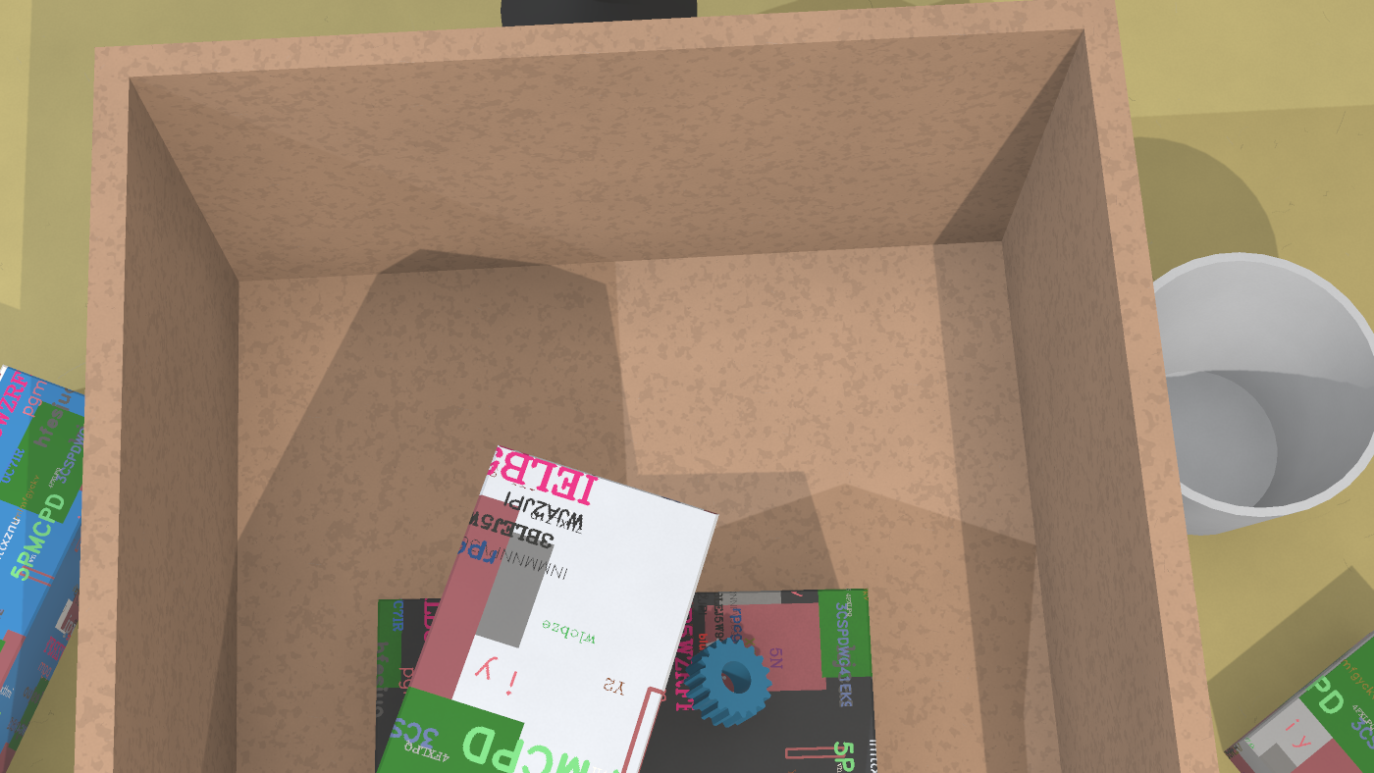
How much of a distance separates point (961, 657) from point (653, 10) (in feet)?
0.81

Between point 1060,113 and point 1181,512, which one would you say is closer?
point 1181,512

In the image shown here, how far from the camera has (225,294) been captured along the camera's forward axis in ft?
2.48

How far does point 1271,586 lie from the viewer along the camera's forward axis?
75.5cm

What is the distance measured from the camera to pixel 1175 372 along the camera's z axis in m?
0.78

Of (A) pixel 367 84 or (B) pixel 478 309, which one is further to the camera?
(B) pixel 478 309

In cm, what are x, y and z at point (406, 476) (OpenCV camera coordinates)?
(-9.9, 3.2, 76.3)

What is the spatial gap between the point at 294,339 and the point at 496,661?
22.0cm

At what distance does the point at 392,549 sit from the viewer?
754 millimetres

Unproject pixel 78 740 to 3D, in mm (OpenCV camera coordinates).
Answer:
(-160, 93, 567)

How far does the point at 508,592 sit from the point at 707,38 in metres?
0.17

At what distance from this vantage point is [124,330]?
603 mm

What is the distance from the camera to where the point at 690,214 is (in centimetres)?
75.0

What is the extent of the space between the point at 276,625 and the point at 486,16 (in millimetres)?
246

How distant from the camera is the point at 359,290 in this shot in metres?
0.78

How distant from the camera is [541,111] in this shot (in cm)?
66.5

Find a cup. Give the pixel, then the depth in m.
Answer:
(1262,387), 0.765 m

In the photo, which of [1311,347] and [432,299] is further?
[432,299]
